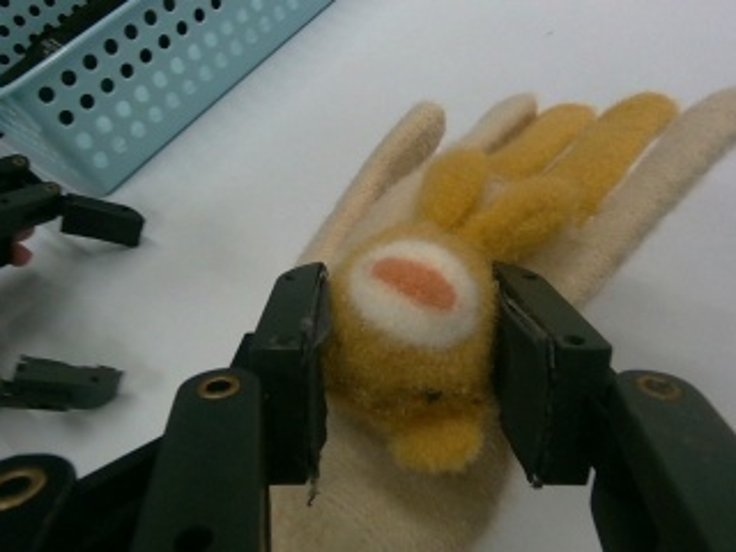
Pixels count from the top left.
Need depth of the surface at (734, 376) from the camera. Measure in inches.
Approximately 6.6 in

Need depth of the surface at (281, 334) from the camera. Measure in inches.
Approximately 3.0 in

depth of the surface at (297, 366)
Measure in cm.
Approximately 7.3 cm

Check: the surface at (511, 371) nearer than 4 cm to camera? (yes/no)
No

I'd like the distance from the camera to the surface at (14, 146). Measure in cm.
Approximately 35.9 cm

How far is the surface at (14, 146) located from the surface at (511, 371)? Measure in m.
Approximately 0.409 m

